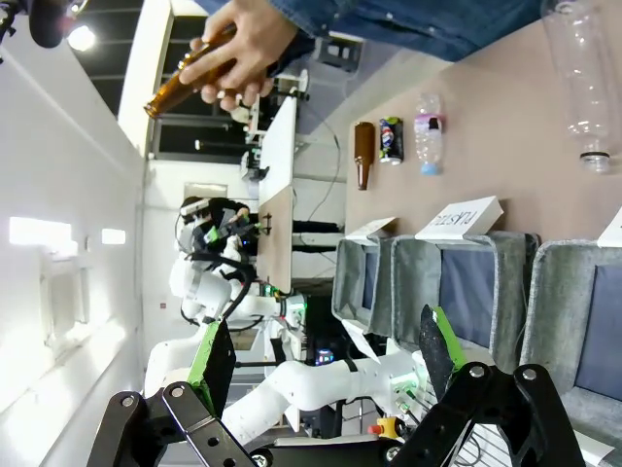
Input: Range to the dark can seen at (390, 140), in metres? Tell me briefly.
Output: Close to 0.810 m.
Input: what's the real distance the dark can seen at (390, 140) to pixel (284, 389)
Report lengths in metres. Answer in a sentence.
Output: I'd say 0.671 m.
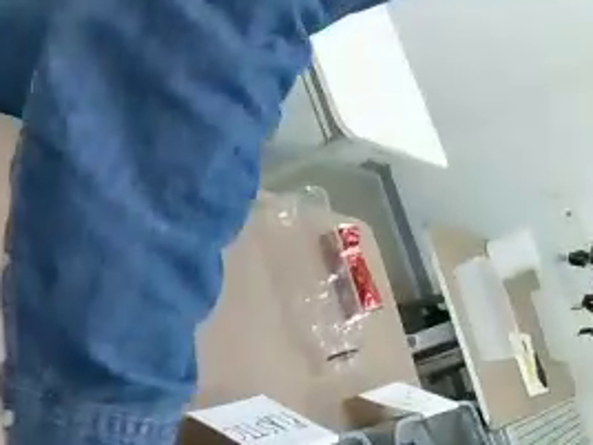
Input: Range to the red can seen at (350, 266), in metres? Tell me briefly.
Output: Close to 1.125 m.
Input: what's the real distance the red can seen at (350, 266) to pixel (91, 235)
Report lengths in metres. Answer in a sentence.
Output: I'd say 0.789 m.
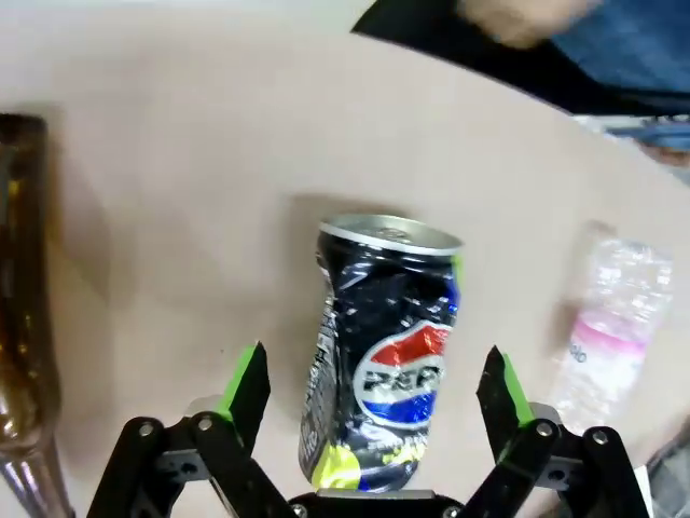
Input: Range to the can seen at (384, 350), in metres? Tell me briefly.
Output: Close to 0.126 m.
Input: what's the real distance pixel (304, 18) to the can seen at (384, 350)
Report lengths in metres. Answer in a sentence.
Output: I'd say 0.126 m.
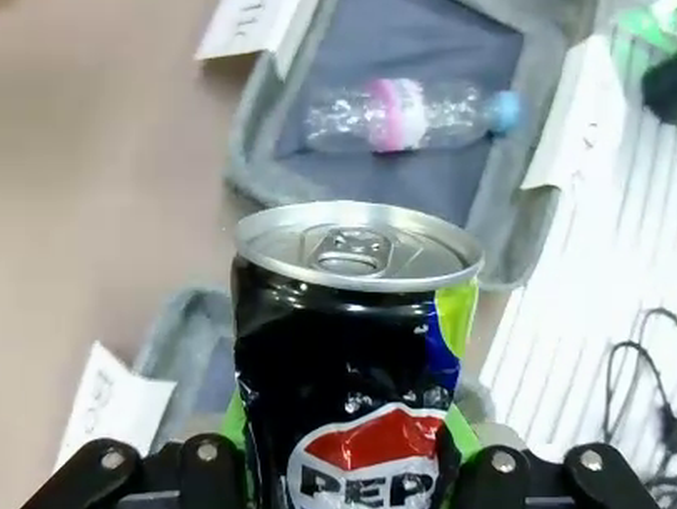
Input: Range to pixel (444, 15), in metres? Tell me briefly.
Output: Close to 0.494 m.
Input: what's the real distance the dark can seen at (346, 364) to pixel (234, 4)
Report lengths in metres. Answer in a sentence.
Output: I'd say 0.384 m.
